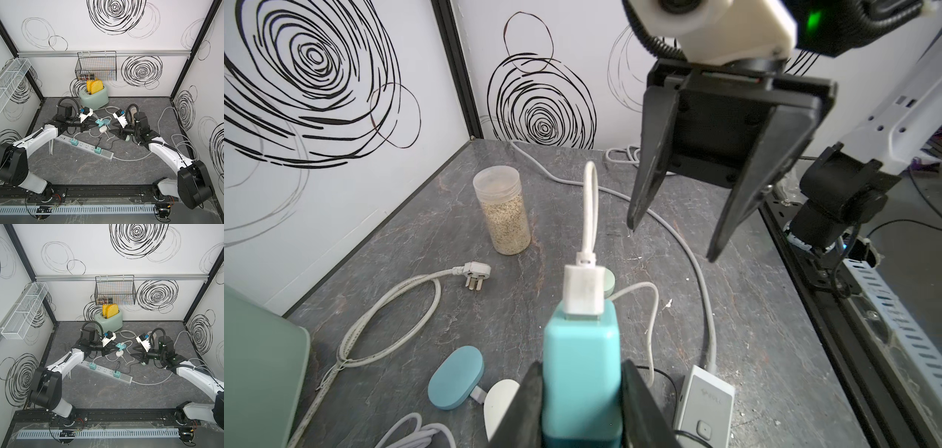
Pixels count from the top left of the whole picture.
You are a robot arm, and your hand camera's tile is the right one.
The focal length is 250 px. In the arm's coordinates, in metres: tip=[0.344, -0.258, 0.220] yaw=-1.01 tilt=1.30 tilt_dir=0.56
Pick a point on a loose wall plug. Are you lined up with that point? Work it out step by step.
Loose wall plug: at (476, 270)
Spot straight below the gripper: (581, 368)
Error right in the image ≈ -0.155 m
Error up in the image ≈ 0.192 m
Image right, in the arm's axes = (cos(yaw), sin(yaw)) = (cos(-1.01), sin(-1.01)) = (0.532, -0.847)
Image up, in the arm's axes = (-sin(yaw), cos(yaw)) = (0.847, 0.532)
Move = error right × image right + error up × image up = -0.155 × (0.532, -0.847) + 0.192 × (0.847, 0.532) = (0.080, 0.233) m
New position = tip + move = (0.344, -0.258) + (0.080, 0.233) = (0.424, -0.025) m
Distance to move = √(0.080² + 0.233²) = 0.246 m
Lined up (within 0.02 m)? 0.246 ≥ 0.02, so no
